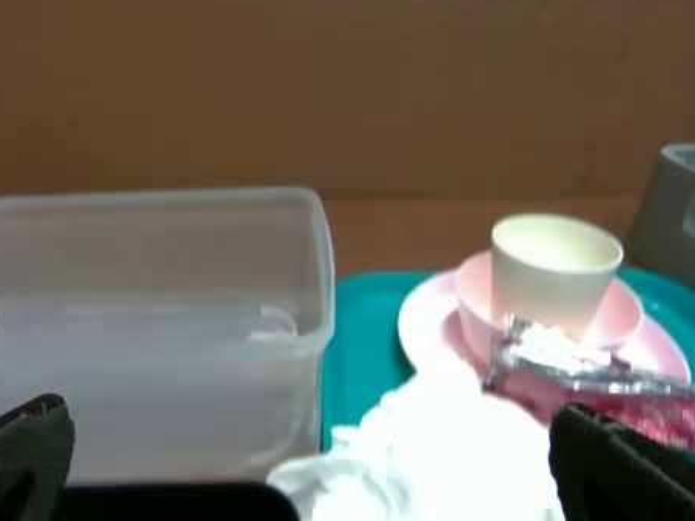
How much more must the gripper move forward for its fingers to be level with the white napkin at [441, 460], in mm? It's 101mm.
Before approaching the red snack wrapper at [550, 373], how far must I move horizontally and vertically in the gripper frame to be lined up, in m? It's 0.131m to the right and 0.112m down.
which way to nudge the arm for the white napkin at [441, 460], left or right Right, judging by the image.
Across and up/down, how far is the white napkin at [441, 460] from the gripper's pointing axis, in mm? Shift 62mm to the right and 127mm down.
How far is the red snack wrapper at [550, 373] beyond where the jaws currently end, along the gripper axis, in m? 0.145m along the approach axis.
